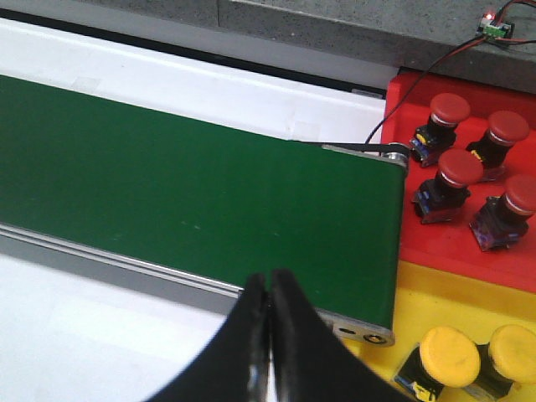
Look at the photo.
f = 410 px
Pushing it toward the image centre, which direction does the yellow button @ x=449, y=355 go: left or right? -> Left
Viewed upside down, would the yellow button @ x=449, y=355 look lower in the photo than the small red-capped push button @ x=461, y=167? -> No
